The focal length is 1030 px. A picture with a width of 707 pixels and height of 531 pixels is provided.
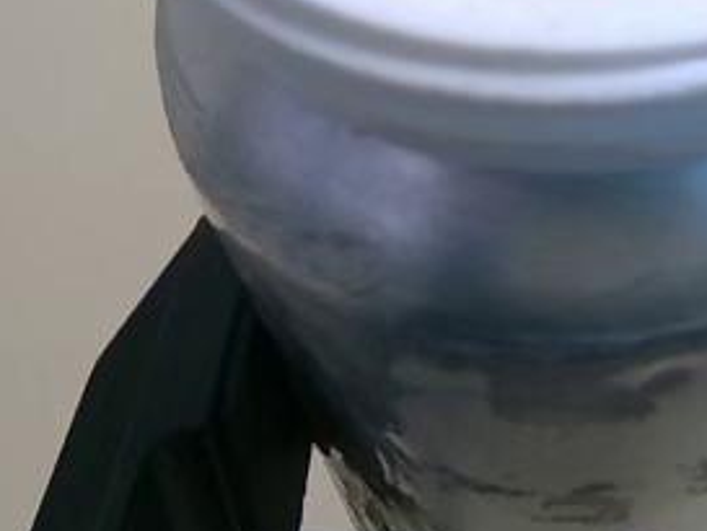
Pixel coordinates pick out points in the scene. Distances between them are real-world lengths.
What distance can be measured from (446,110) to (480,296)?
0.013 metres

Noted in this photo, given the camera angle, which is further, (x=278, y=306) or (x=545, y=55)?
(x=278, y=306)

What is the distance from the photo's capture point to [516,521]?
0.089 meters

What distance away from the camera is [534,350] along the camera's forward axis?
0.207 feet

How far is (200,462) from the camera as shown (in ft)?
0.268

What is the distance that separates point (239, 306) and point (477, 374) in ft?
0.097

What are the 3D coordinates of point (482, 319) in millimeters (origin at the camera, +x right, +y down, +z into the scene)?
(8, 3, 62)

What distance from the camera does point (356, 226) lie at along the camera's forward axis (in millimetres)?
61

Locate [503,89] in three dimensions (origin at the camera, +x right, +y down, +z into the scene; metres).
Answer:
(0.008, -0.009, 0.050)

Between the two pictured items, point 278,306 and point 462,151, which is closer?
point 462,151

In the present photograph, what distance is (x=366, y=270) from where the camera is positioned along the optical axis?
63mm

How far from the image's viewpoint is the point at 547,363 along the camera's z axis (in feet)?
0.211

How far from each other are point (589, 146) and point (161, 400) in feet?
0.143

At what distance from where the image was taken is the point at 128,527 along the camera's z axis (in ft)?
0.246

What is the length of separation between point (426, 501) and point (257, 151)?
4.2cm

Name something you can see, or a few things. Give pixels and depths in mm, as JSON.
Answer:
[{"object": "bottle", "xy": [573, 79], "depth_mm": 49}]

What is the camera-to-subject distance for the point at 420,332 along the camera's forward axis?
0.213 ft
